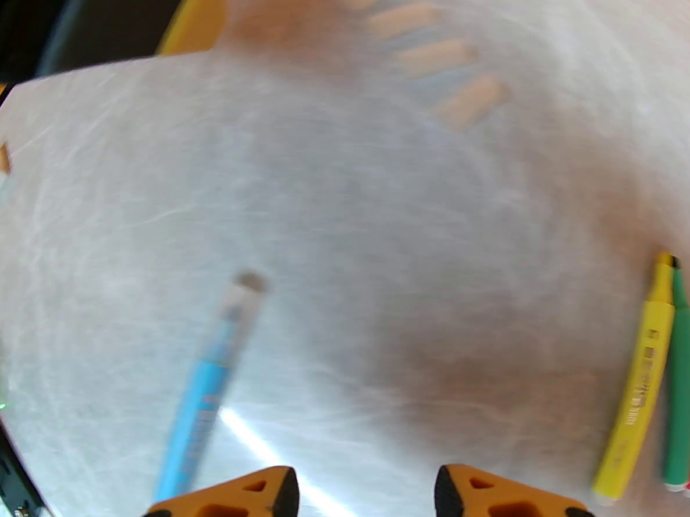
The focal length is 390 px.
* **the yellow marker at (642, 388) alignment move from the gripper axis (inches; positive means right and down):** 5.0, 0.8
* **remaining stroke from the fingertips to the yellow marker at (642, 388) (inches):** 1.5
